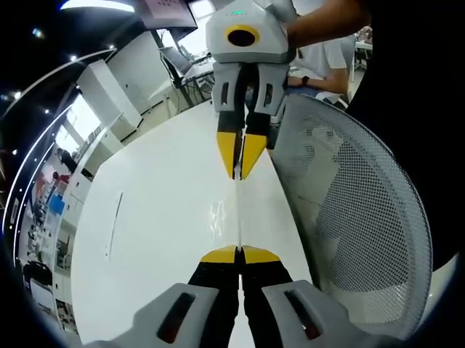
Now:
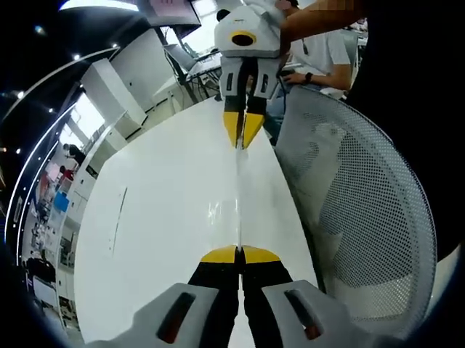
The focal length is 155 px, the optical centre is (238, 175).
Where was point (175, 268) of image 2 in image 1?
[172, 273]
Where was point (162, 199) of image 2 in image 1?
[158, 204]
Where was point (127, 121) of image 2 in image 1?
[123, 123]
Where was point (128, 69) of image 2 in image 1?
[124, 71]
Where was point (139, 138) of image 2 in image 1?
[135, 141]
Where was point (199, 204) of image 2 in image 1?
[195, 208]
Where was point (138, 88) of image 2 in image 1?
[134, 91]
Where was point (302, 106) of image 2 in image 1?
[298, 110]
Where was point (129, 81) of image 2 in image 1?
[125, 83]
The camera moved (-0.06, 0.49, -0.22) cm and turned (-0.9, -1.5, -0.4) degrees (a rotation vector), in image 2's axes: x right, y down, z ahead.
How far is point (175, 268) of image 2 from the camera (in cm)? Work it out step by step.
Same point in image 1: (172, 273)
Lens distortion: too large to triangulate
Depth by eye ≈ 27.1 cm
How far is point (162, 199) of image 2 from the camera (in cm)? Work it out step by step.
Same point in image 1: (158, 204)
Lens distortion: too large to triangulate
Depth by eye ≈ 40.7 cm
